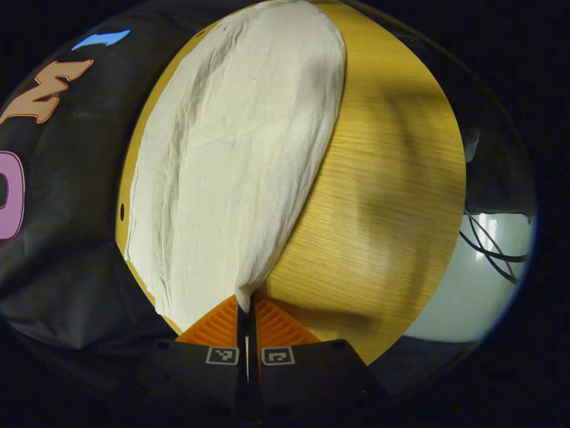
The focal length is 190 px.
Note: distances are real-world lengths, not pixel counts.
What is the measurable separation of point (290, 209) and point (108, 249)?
65.4 cm

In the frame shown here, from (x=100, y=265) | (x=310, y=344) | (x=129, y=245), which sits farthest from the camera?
(x=100, y=265)

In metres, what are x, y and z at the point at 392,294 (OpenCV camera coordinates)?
(0.062, 0.048, 0.084)

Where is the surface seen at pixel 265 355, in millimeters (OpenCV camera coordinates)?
(-4, 63, 55)

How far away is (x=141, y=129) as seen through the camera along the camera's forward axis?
0.376 metres

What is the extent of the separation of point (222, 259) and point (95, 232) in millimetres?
569

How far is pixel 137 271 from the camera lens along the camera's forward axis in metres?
0.281

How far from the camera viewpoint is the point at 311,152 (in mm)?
106

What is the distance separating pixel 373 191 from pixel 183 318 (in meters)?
0.248

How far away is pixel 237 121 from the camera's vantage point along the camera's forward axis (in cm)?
14.8

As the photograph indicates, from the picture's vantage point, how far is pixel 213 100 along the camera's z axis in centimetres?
17.0

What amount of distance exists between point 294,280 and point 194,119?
221mm

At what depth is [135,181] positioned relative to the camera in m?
0.295

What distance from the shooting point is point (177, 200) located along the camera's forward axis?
0.615 ft

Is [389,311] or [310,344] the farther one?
[389,311]

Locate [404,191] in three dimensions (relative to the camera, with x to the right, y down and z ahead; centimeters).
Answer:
(6.3, -1.3, 8.5)

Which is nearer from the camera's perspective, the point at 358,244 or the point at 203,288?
the point at 358,244

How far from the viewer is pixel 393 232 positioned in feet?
0.288

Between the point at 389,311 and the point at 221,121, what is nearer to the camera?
the point at 389,311

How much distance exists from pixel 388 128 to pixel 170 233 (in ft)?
0.770

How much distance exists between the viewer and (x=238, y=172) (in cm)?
14.3

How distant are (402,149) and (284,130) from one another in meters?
0.077

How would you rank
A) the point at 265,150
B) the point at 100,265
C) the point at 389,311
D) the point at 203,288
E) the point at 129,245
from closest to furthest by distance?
the point at 389,311
the point at 265,150
the point at 203,288
the point at 129,245
the point at 100,265
